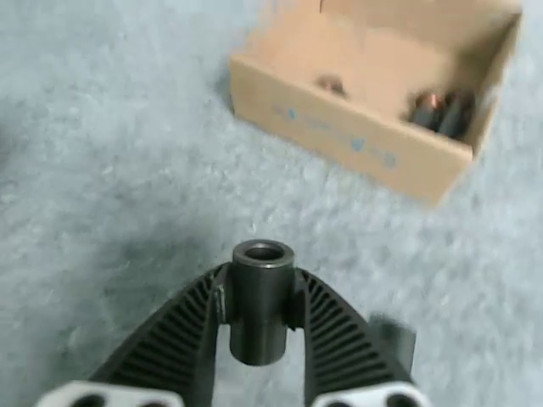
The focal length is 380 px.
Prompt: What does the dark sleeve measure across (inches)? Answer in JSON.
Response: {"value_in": 0.8}

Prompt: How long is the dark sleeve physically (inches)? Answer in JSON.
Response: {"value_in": 1.5}

